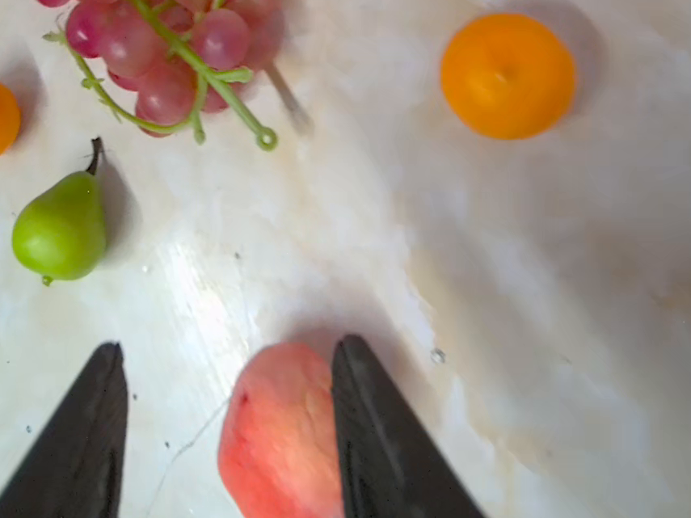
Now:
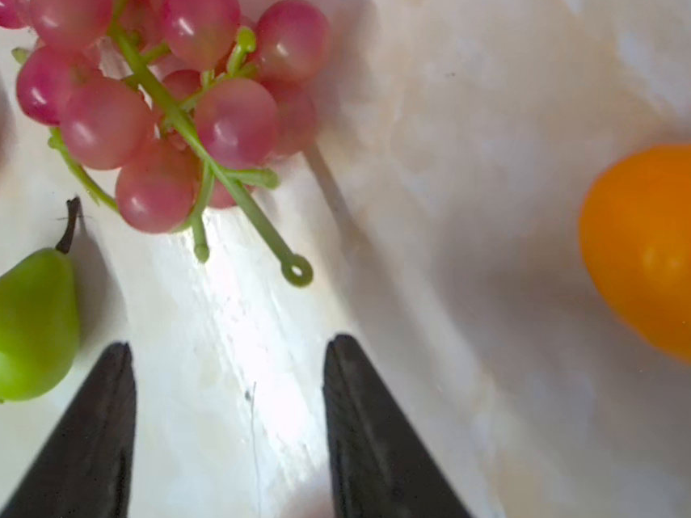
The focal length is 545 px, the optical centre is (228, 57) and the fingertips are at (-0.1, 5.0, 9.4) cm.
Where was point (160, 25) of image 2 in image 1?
out of view
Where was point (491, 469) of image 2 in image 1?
[406, 264]
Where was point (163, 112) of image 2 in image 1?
[168, 44]
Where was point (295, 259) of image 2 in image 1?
[265, 131]
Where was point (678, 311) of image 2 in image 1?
[495, 110]
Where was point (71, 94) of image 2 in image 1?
[106, 29]
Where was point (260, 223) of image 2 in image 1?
[240, 108]
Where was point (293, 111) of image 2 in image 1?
[258, 40]
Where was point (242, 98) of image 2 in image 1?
[225, 17]
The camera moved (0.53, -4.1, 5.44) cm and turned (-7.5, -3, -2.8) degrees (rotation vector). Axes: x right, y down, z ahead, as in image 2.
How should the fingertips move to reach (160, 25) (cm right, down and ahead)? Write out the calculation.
In image 1: out of view, so can't triangulate
Depth ~ 12.5 cm
Right of the camera = (x - centre x) * depth / focal length = (160 - 228) * 12.5 / 545 = -1.6 cm
Down from the camera = (y - centre y) * depth / focal length = (25 - 57) * 12.5 / 545 = -0.7 cm
From the fingertips = (right, down, depth) - fingertips = (-1.6, -0.7, 12.5) - (-0.1, 5.0, 9.4) = (-1.5, -5.7, 3.1) cm
Between the fingers? no
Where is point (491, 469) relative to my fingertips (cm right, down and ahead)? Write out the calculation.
In image 1: (406, 264)
Lens distortion: small
Without the rotation = (406, 264) rotated by (7.5, 3, 2.8) degrees = (422, 197)
Shift in y = 197 - 469 = -272 px
Pixels from centre = 197 - 57 = 140 px
Depth = (focal length * move down - pixels from centre * move ahead) / shift = (545 * (-4.1) - 140 * 5.44) / (-272) = (-2234.5 - 761.6) / (-272) = -2996.1 / (-272) = 11.0 cm
Right of the camera ~ 5.3 cm
Down from the camera ~ 7.8 cm
From the fingertips = (right, down, depth) - fingertips = (5.3, 7.8, 11.0) - (-0.1, 5.0, 9.4) = (5.4, 2.8, 1.6) cm
Between the fingers? no
